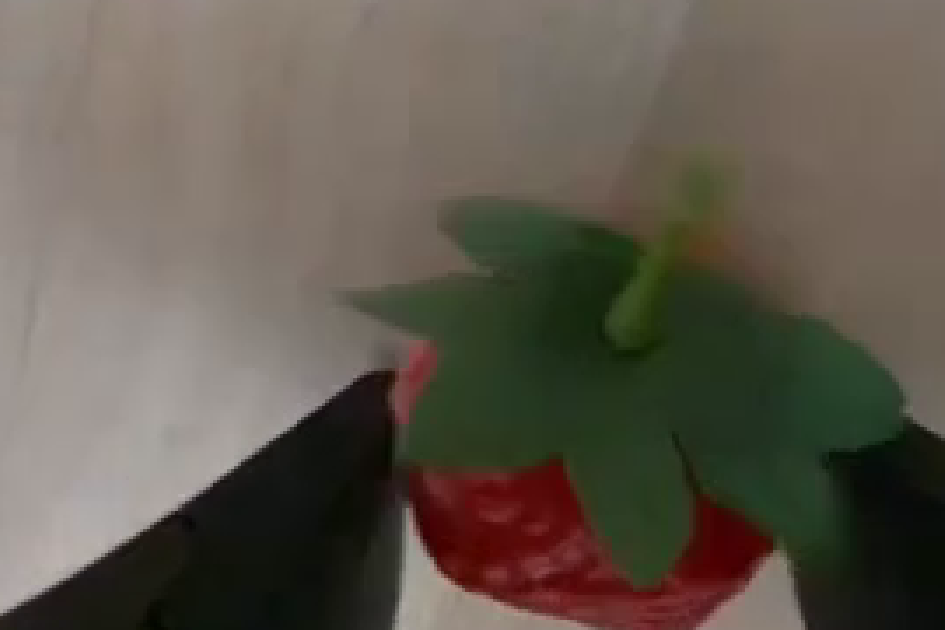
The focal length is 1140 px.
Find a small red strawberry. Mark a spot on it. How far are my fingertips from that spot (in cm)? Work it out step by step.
Where the fingertips would meet: at (580, 424), depth ≈ 11.0 cm
Small red strawberry: at (624, 421), depth ≈ 9.2 cm
Forward = object depth − fingertip depth = 9.2 − 11.0 = -1.8 cm
Right of the fingertips ≈ 0.2 cm
Down from the fingertips ≈ -0.3 cm
Straight-line distance = √(forward² + right² + down²) = √((-1.8)² + 0.2² + (-0.3)²) = 1.8 cm
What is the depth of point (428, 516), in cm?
9.4
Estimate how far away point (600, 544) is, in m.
0.090
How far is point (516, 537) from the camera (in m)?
0.092
